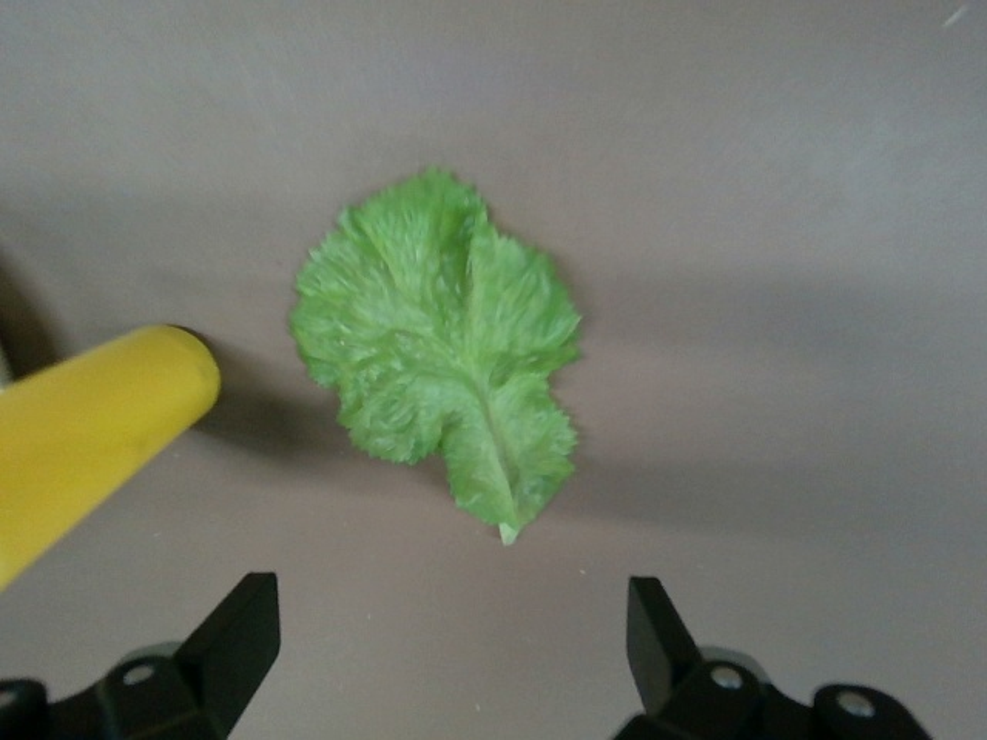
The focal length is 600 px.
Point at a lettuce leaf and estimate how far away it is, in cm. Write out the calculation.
Pixel: (437, 322)
Endpoints: (326, 237), (568, 456)
Span in the image = sqrt((568 - 326)^2 + (456 - 237)^2) = 326 px
Real span: about 14.3 cm
Depth = focal length * real span / span in the image = 600 * 14.3 / 326 = 26.3 cm
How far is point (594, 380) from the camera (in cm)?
27.2
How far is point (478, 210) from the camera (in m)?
0.242
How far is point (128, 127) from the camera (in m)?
0.242
